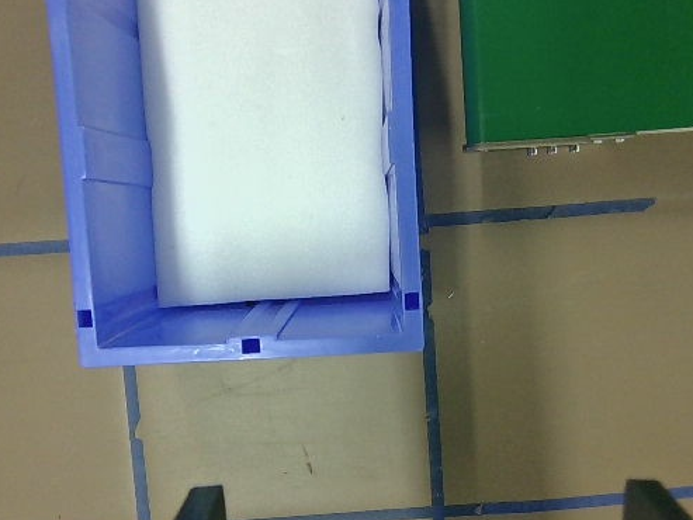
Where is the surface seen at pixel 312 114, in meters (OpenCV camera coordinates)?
(-0.024, -0.106, 0.475)

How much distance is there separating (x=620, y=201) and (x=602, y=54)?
129 mm

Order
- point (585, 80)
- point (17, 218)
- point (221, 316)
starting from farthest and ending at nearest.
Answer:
point (17, 218), point (221, 316), point (585, 80)

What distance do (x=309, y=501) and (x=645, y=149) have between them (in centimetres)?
39.1

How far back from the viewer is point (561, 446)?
52.5cm

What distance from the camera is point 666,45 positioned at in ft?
1.389

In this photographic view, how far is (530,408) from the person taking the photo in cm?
52.3

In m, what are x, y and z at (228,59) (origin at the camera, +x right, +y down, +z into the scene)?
(-0.085, -0.144, 0.473)

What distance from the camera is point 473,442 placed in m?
0.527

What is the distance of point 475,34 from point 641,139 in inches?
6.69

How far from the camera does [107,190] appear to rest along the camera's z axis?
1.358 ft

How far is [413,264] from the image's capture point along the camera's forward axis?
38.2 cm

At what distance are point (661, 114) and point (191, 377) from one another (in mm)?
401

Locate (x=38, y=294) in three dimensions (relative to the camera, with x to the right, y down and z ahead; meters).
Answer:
(-0.247, 0.028, 0.531)

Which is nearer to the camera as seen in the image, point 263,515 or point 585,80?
point 585,80

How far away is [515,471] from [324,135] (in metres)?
0.311

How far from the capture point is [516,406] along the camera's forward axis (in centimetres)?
52.3

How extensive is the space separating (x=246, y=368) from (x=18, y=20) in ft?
1.060

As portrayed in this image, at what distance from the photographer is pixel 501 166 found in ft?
1.660

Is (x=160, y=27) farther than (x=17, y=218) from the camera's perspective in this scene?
No

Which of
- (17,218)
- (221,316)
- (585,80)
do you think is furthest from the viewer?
(17,218)

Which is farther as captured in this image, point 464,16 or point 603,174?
point 603,174

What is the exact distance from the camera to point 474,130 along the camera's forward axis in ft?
1.436
